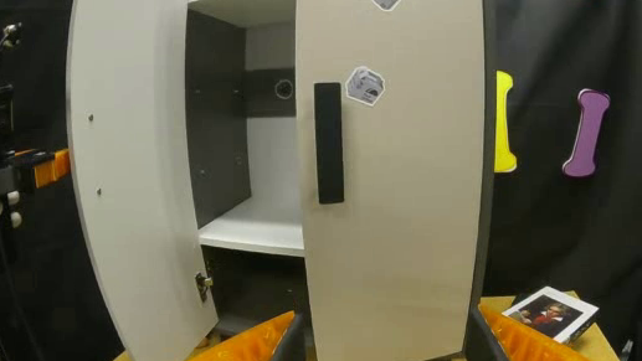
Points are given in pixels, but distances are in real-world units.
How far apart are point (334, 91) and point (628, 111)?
908 millimetres

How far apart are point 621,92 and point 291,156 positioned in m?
0.919

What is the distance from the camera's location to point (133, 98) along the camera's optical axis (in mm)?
496

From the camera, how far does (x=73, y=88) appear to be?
1.239 ft

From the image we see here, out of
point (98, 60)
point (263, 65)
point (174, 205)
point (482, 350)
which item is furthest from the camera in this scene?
point (263, 65)

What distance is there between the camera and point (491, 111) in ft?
1.537

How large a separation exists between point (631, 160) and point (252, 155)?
40.88 inches

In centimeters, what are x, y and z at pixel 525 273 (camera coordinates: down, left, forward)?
(31.7, -60.1, 96.7)

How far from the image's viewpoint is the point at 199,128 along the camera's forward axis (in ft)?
2.197

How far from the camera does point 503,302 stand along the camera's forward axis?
0.836 meters

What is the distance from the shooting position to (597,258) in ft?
2.901

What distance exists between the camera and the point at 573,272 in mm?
920

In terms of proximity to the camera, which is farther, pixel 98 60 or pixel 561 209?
pixel 561 209

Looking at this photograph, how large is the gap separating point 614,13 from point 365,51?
88.6 centimetres

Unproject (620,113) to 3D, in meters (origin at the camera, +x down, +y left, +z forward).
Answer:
(-0.223, -0.817, 0.772)

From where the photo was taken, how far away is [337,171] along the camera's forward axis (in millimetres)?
445

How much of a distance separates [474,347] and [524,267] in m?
1.019

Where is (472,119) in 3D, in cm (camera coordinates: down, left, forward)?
(-9.3, -19.8, 46.6)

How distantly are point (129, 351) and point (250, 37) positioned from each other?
2.514 feet

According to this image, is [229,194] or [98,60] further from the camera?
[229,194]

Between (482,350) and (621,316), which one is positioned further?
(621,316)

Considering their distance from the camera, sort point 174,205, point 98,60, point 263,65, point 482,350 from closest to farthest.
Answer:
point 482,350 → point 98,60 → point 174,205 → point 263,65

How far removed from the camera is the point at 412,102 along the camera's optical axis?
454mm
